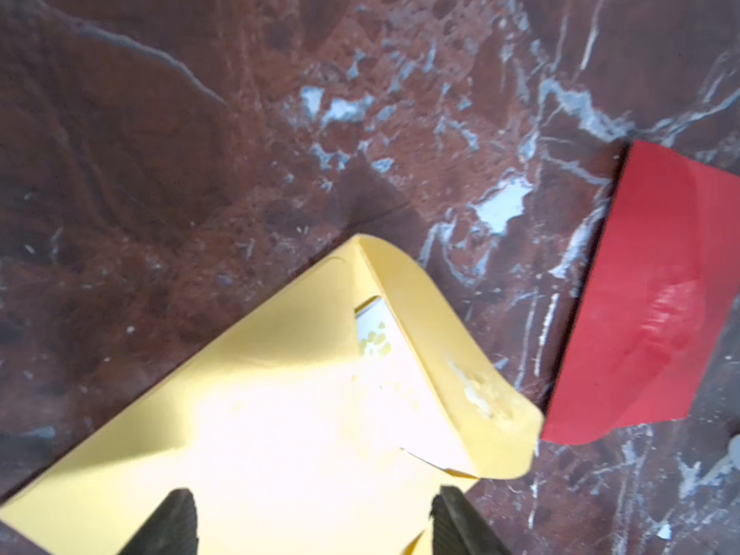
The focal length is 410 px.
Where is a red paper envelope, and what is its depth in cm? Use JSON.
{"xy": [689, 213], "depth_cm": 13.5}
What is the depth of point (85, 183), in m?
0.088
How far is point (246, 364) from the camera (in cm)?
11.1
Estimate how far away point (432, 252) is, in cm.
12.6
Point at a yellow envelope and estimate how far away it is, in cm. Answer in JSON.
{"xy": [346, 404], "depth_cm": 12.4}
